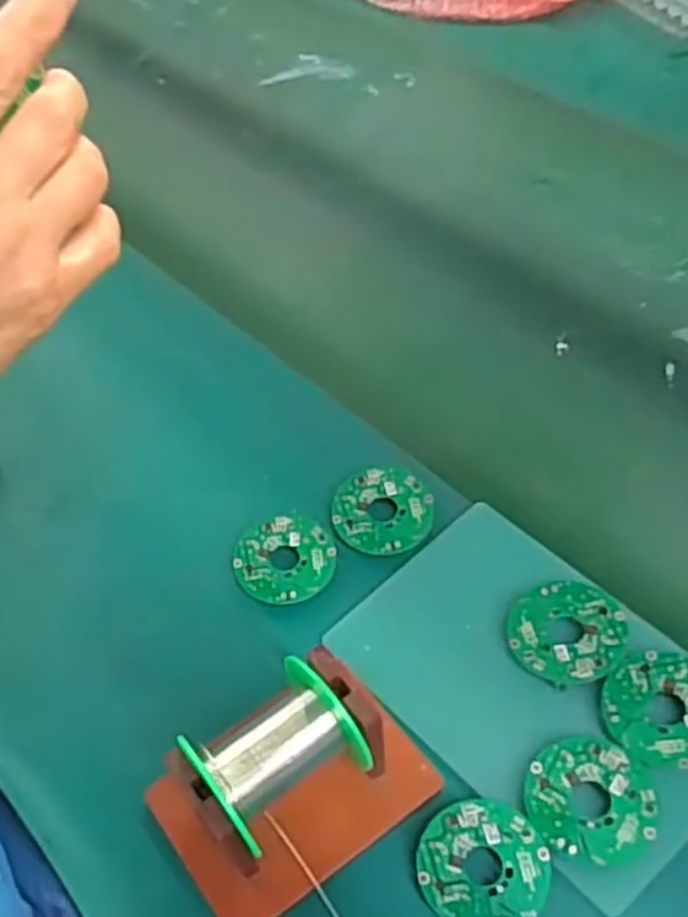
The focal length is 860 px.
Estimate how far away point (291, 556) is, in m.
0.554
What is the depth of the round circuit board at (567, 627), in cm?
49.8
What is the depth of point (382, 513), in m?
0.558
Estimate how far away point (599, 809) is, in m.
0.443
